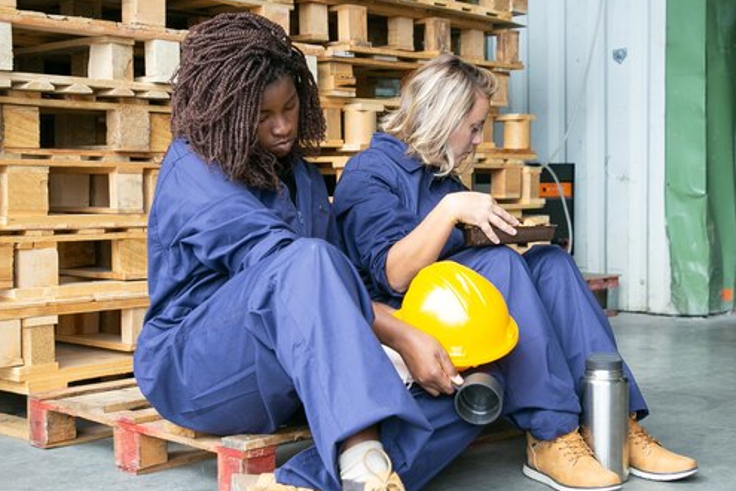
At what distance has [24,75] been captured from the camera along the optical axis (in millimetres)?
4452

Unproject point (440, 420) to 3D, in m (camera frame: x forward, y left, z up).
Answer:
(3.31, -0.20, -0.49)

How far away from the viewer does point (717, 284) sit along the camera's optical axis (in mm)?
7584

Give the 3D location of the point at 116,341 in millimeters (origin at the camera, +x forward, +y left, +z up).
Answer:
(4803, 1008, -385)

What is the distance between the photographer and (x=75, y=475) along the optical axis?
3.77 metres

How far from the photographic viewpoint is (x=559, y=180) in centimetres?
811

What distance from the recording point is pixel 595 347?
3.67 metres

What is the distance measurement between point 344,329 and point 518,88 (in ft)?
19.6

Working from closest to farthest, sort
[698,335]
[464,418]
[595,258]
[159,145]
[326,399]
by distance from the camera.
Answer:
[326,399] < [464,418] < [159,145] < [698,335] < [595,258]

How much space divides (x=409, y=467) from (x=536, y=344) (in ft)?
1.84

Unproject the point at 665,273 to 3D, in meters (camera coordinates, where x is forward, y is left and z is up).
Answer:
(7.62, -1.92, -0.18)

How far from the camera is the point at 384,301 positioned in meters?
3.82

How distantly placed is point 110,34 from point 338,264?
7.12ft

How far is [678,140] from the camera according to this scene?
294 inches

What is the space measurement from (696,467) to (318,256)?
1540mm

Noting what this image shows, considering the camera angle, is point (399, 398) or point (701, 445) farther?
point (701, 445)

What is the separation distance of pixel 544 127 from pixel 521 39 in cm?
71

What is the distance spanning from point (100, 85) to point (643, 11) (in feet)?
13.8

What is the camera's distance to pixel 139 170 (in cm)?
475

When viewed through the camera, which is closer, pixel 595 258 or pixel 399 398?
pixel 399 398

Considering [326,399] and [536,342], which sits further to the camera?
[536,342]

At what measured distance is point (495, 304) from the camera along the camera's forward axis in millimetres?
3230

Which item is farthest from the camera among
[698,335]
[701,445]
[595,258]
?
[595,258]
